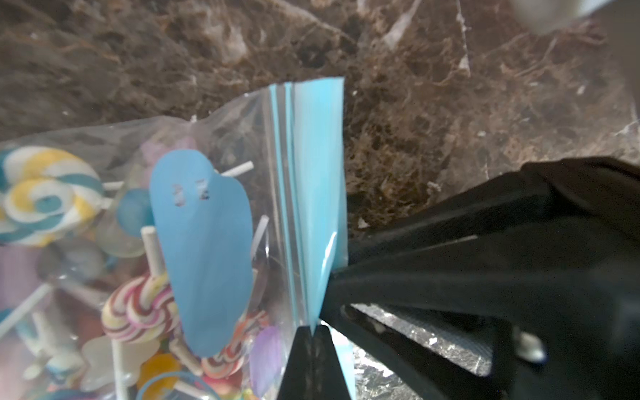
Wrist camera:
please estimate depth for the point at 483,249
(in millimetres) 61 millimetres.
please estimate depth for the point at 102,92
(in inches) 3.0 inches.
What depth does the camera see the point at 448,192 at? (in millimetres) 122 millimetres.
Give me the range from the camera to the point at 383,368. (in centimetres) 13.9 centimetres.
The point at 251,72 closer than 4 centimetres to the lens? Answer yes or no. No.
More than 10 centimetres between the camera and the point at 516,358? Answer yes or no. No.
